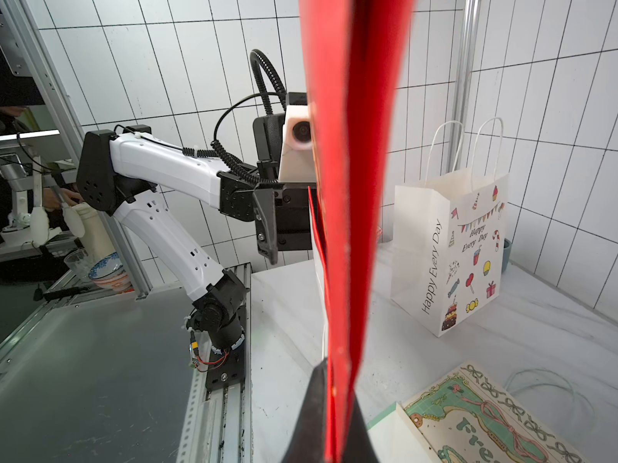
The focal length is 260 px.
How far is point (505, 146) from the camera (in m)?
0.69
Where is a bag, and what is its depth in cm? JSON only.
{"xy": [448, 211], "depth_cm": 42.3}
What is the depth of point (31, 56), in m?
0.49
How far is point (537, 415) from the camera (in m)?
0.38
